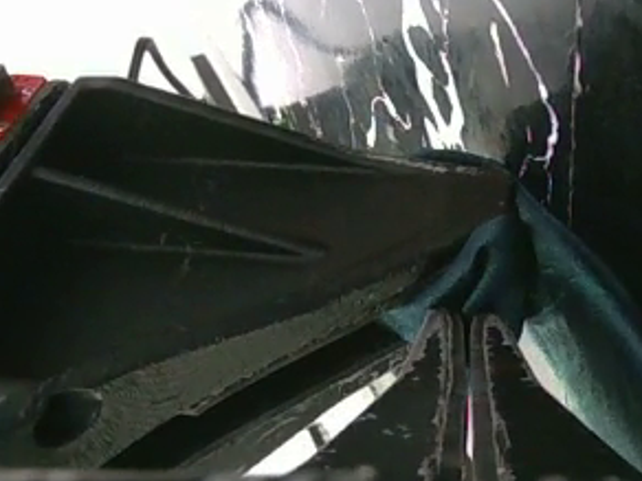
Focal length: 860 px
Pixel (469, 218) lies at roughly 14.3 centimeters from the camera.
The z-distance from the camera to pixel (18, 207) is 14.3 centimeters.
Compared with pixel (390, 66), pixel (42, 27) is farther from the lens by 58.3 centimeters.
